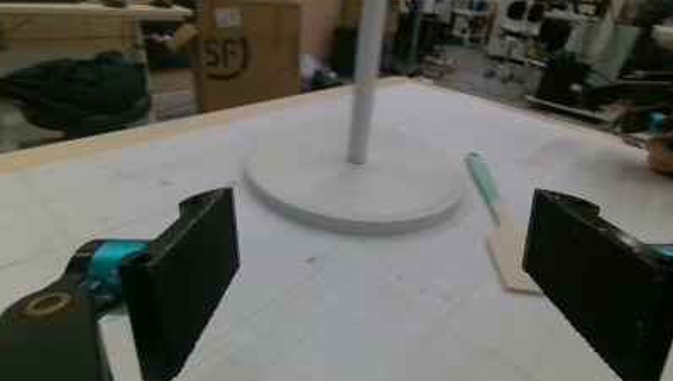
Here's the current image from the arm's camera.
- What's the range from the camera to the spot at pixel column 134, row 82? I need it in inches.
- approximately 40.5 inches
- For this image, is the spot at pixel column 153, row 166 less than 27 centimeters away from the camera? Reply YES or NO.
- NO
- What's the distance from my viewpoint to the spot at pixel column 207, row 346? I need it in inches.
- approximately 7.2 inches
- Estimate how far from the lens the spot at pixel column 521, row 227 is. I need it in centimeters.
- approximately 29.8 centimeters
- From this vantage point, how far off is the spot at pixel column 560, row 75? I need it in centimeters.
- approximately 288.4 centimeters
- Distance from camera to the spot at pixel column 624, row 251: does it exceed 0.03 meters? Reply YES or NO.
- YES
